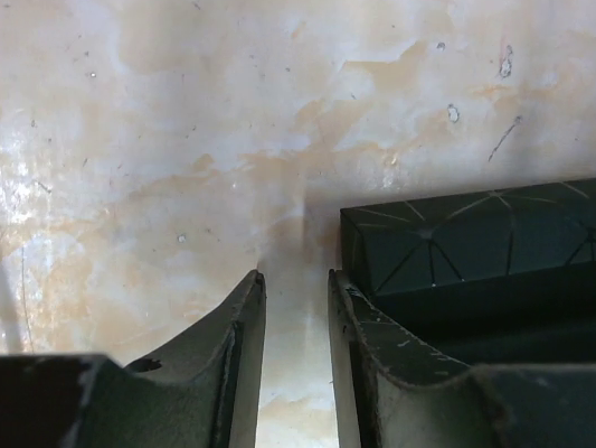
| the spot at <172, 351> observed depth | 8 cm |
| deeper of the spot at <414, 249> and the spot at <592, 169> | the spot at <592, 169> |
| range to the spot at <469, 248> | 13 cm |
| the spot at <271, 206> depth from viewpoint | 15 cm |
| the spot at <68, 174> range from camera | 14 cm |
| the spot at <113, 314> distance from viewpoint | 15 cm |
